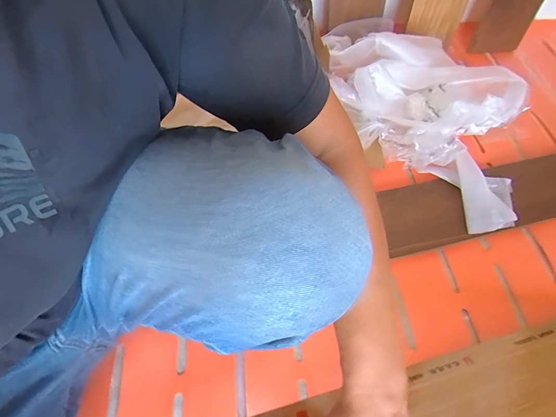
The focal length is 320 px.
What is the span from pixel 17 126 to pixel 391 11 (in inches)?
40.53

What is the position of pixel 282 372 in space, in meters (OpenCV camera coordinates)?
(0.007, 0.277, 0.540)

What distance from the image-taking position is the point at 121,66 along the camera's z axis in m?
0.206

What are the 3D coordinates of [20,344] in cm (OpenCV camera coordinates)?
(-23.0, 12.2, 28.6)

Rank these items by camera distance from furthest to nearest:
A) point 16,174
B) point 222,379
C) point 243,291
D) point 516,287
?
point 516,287 → point 222,379 → point 16,174 → point 243,291

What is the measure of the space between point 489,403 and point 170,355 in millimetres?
480

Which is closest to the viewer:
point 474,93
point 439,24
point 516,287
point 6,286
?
point 6,286

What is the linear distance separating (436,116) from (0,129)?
69.1 cm

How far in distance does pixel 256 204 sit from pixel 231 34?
141 millimetres

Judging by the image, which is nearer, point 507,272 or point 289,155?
point 289,155

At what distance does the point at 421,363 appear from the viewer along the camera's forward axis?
0.459 m

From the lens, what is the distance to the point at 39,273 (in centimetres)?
23.3

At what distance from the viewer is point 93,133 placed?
21.9cm

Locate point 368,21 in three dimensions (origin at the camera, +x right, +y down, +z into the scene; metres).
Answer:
(0.245, -0.506, 0.865)

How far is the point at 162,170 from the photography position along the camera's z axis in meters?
0.219

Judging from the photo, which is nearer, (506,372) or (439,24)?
(506,372)

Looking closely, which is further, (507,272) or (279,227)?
(507,272)

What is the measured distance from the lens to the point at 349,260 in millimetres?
185

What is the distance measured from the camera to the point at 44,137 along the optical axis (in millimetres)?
194

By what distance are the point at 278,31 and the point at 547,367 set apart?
0.598 m

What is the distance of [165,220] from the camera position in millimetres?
193

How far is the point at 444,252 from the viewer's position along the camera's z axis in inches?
25.84

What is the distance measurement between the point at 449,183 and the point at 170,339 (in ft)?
2.122
